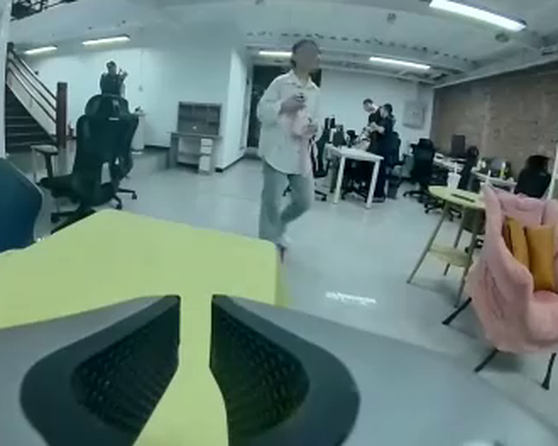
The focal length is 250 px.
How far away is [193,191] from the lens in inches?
125.16

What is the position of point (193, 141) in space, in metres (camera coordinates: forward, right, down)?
(4.252, -1.501, -1.474)

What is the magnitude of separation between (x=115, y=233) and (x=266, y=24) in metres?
4.50

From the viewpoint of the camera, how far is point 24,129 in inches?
107.70

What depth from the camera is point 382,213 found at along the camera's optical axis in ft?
11.78

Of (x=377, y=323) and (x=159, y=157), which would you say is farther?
(x=159, y=157)

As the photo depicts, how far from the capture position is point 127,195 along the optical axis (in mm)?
2634

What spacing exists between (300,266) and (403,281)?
0.81 metres

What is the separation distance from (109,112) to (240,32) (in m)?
3.89

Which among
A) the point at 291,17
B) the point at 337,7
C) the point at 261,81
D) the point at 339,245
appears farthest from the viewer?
the point at 261,81

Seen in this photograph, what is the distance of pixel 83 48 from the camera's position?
11.342ft

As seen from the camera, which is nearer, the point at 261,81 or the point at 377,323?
the point at 377,323

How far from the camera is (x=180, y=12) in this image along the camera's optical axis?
2.97 metres

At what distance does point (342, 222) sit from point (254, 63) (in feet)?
13.18

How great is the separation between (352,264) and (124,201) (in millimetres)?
2328

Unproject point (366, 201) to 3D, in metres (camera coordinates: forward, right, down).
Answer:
(4.066, 1.352, -0.299)

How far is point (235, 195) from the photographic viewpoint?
3354mm

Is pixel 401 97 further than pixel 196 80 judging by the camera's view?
Yes

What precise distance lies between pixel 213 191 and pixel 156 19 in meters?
3.33

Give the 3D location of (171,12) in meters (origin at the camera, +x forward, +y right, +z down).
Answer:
(2.836, -1.467, -3.233)

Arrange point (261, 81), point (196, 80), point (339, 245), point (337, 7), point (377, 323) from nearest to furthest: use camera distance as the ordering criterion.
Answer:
point (377, 323), point (339, 245), point (337, 7), point (196, 80), point (261, 81)

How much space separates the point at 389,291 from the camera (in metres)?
1.88

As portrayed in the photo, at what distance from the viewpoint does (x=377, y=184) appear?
415.7 cm
